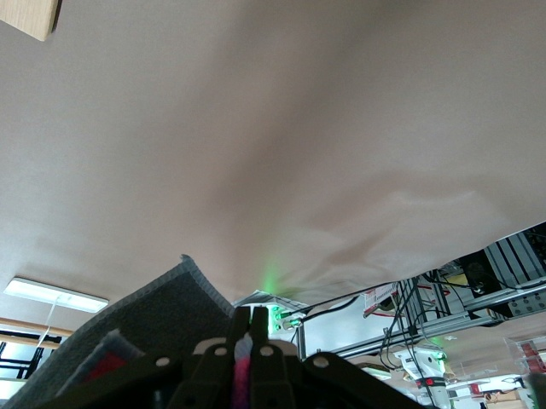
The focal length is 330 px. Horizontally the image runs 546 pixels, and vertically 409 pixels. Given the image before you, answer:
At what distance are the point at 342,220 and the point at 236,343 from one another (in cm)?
54.5

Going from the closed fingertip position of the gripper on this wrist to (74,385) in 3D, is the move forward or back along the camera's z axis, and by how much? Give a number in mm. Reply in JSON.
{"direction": "back", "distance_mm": 30}

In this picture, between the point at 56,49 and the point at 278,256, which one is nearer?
the point at 56,49

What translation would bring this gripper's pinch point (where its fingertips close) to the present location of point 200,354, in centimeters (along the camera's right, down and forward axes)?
(-1.7, -0.5, -4.2)

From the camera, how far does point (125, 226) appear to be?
0.651m

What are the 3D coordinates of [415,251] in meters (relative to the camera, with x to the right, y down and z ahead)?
(0.322, 0.106, 0.758)

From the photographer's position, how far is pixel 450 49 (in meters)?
0.378

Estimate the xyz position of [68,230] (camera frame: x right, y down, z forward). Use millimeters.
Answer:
(-417, 50, 661)

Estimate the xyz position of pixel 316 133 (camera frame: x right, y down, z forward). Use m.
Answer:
(0.060, -0.104, 0.473)

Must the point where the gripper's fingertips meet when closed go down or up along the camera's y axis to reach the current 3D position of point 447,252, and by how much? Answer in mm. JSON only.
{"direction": "down", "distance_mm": 50}

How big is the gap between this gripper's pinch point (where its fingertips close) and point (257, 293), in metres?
0.790

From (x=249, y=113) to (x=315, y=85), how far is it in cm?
9.4

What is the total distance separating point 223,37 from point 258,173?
0.221 metres

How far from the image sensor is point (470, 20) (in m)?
0.354

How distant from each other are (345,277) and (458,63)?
59.0 cm

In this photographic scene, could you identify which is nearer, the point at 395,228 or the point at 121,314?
the point at 121,314

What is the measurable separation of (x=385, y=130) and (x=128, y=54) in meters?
0.346

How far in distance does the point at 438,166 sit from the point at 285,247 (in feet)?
1.140

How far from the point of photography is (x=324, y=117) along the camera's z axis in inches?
17.76

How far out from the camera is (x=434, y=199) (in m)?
0.602

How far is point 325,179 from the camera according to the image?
552 millimetres

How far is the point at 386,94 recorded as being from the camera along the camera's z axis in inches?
16.68

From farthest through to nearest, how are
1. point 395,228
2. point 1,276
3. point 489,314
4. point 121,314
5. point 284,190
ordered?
point 489,314
point 1,276
point 395,228
point 284,190
point 121,314

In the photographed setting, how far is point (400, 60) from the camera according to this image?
387 mm

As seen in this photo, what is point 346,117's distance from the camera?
452 millimetres

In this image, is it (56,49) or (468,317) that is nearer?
(56,49)

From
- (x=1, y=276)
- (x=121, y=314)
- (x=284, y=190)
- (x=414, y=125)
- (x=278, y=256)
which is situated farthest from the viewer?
(x=1, y=276)
